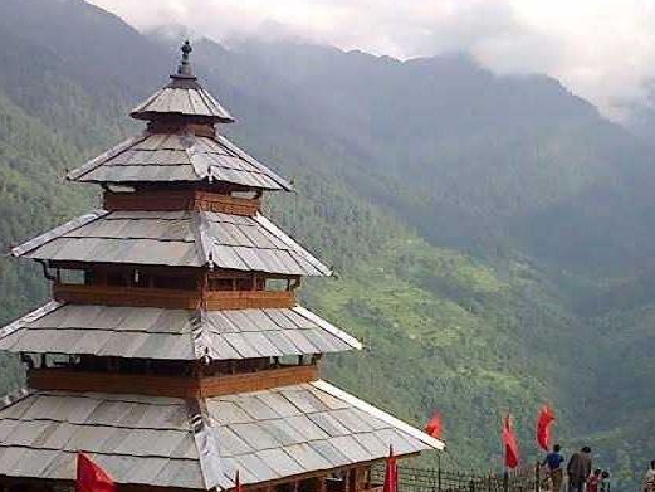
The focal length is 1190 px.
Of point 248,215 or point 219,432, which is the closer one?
point 219,432

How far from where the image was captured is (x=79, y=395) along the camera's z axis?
2948 cm

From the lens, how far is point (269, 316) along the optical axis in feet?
103

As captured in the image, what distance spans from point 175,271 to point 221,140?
17.5 ft

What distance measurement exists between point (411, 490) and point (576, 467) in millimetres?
6635

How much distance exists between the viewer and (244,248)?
30882mm

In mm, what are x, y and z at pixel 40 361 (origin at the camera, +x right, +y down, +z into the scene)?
(-7600, 3065, 31134)

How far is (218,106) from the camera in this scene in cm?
3396

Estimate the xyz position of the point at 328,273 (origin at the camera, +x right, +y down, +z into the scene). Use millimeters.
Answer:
(30, 761, 32578)

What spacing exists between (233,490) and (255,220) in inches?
366

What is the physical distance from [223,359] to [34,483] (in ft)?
17.4

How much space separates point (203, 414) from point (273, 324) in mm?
3973

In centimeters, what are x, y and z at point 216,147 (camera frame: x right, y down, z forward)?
(-307, -272, 3284)

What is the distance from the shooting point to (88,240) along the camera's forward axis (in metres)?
30.8

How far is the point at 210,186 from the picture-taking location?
32.0 meters

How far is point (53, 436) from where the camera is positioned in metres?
27.8

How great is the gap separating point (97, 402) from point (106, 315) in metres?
2.32

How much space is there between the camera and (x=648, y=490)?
3172cm

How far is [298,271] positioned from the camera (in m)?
31.7
